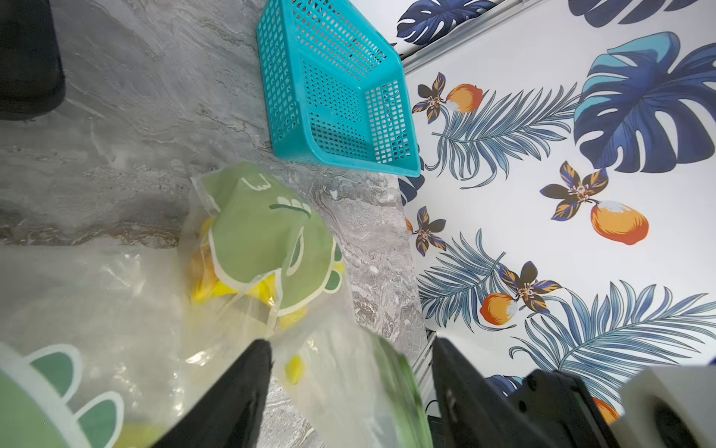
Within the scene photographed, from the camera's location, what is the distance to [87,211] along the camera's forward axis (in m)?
0.202

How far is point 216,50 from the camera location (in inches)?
12.45

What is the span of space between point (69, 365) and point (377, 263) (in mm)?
467

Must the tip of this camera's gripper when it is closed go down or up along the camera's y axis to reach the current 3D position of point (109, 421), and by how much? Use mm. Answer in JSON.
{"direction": "down", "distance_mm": 48}

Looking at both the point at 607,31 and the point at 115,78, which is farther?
the point at 607,31

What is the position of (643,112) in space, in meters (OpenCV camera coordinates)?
(0.564, -0.179, 0.484)

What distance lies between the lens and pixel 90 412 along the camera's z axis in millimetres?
120

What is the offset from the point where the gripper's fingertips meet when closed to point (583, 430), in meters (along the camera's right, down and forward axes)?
(0.120, 0.056, 0.035)

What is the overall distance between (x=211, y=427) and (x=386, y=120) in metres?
0.586

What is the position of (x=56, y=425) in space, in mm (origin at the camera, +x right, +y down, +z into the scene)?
(-128, 87, 108)

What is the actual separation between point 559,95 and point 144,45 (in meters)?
0.741

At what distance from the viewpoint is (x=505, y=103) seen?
616mm

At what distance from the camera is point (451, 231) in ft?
2.316

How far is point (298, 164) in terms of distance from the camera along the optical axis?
39.9 centimetres

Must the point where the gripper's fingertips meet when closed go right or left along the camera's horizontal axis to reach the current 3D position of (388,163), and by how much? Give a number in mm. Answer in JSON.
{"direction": "right", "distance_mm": 82}

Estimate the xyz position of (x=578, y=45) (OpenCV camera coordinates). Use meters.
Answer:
(0.483, -0.332, 0.533)

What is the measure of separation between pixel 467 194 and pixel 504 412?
2.229ft

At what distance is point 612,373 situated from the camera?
52.5cm

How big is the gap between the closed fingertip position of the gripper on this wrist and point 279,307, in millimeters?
146

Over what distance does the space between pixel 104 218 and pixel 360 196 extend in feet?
1.294

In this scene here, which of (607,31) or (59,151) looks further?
(607,31)

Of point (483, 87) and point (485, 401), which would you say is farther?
point (483, 87)

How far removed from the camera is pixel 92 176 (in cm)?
20.7

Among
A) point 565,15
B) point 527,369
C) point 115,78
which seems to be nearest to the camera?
point 115,78

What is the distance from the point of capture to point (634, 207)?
49.6cm

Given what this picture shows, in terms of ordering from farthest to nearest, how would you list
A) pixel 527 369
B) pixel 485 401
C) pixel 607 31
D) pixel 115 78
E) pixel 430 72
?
pixel 430 72, pixel 527 369, pixel 607 31, pixel 115 78, pixel 485 401

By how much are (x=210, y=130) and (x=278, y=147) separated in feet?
0.272
